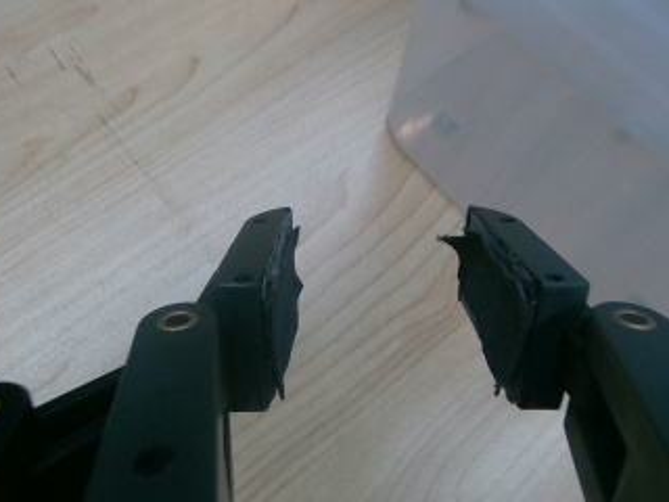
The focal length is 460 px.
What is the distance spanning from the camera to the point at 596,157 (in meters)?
0.133

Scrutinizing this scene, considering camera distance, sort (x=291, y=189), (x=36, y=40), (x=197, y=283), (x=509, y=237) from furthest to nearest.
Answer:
(x=36, y=40) > (x=291, y=189) > (x=197, y=283) > (x=509, y=237)

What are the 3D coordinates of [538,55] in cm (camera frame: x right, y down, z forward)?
(5.8, -5.6, 12.7)

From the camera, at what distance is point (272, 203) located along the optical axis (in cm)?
20.1

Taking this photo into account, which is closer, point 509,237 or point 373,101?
point 509,237

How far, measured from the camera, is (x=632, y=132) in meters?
0.118

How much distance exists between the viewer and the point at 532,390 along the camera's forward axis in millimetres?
82

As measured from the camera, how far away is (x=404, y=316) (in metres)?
0.185

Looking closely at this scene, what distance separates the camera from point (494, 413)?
0.567 feet

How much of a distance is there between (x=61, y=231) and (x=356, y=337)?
129 millimetres

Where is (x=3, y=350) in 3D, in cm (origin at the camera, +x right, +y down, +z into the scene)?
(-12.2, 3.7, 16.9)

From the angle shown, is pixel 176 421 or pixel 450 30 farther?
pixel 450 30

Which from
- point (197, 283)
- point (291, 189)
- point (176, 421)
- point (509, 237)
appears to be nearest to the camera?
point (176, 421)

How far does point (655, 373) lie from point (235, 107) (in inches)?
7.97

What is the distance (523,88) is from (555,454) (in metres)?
0.133

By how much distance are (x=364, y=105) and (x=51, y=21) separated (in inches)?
6.44

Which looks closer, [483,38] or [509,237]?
[509,237]

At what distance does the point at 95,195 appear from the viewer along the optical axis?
19.6 centimetres

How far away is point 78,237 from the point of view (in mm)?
188

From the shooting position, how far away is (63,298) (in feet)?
0.585

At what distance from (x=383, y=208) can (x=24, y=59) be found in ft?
0.613

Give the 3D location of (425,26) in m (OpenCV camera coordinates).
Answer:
(0.033, -0.080, 0.161)

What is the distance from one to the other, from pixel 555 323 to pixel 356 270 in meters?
0.118
